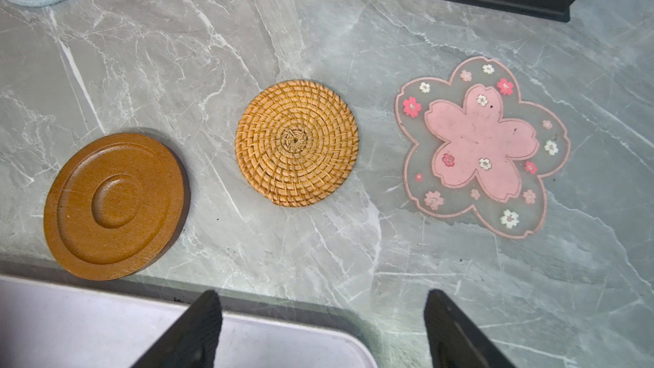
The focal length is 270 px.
Q1. How wide should I open the fingers to get around the pink flower coaster at (x=490, y=141) (millimetres)? Tell me briefly.
A1. About 148 millimeters.

Q2. How wide should I open the fingers to get around the rattan coaster at (x=297, y=131) (millimetres)? Tell me briefly.
A2. About 106 millimeters.

Q3. Along the viewing direction, how far away is the pink flower coaster at (x=490, y=141) (millimetres)? Tell me briefly.
A3. Roughly 246 millimeters from the viewpoint.

